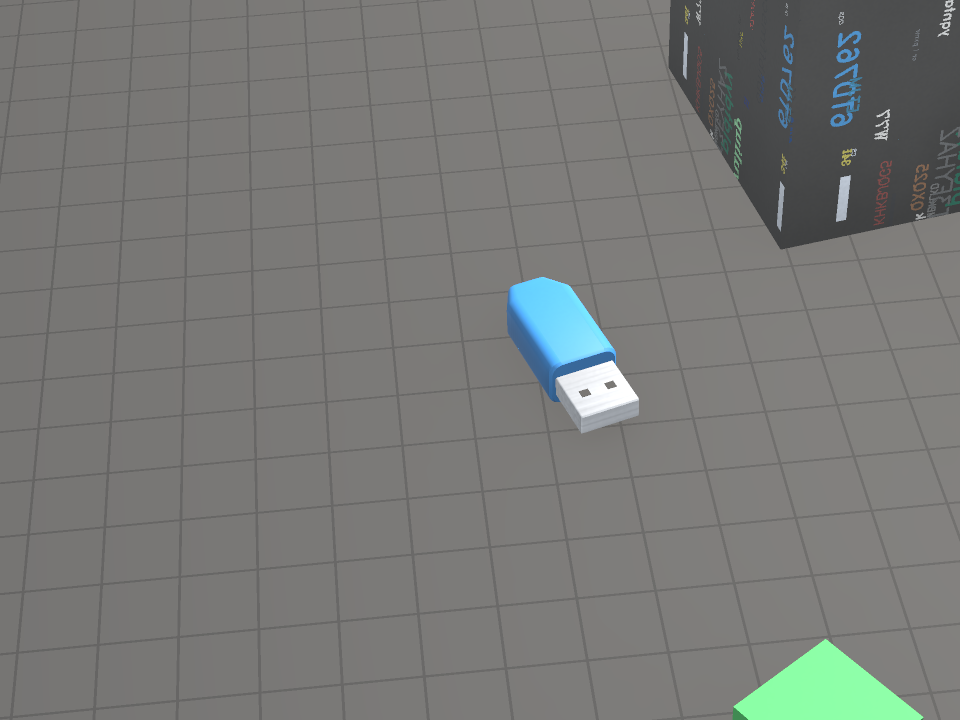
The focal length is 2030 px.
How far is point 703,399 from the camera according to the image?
389 mm

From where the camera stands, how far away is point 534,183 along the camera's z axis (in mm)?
441

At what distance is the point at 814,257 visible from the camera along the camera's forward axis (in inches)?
16.50

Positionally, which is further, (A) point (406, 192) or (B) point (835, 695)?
(A) point (406, 192)

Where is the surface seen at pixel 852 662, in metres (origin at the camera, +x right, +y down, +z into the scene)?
(0.058, 0.047, 0.316)

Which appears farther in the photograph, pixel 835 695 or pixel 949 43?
pixel 949 43

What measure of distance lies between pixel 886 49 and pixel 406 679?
154 millimetres

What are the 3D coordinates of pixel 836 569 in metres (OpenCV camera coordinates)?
(0.063, 0.037, 0.357)

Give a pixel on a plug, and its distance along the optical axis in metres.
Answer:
[569, 353], 0.385 metres

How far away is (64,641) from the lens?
35.1cm

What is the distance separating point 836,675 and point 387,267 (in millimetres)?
148

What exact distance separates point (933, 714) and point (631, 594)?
0.181 feet

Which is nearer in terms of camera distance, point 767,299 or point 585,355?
point 585,355

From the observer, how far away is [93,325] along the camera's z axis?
41.2 centimetres

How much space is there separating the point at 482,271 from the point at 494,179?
0.031 meters

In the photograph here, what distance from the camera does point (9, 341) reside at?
40.9 cm

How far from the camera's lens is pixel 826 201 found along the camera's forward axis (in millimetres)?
415

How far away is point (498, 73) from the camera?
18.59 inches
